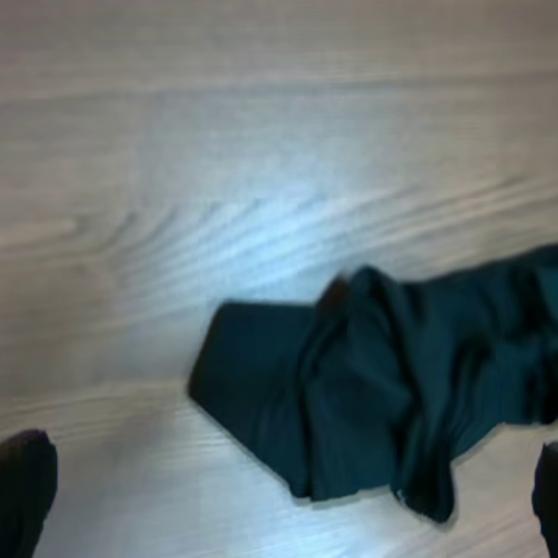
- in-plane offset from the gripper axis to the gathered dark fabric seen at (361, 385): 4.3 centimeters right, 14.4 centimeters down
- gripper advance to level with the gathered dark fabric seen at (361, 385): 20.8 centimeters
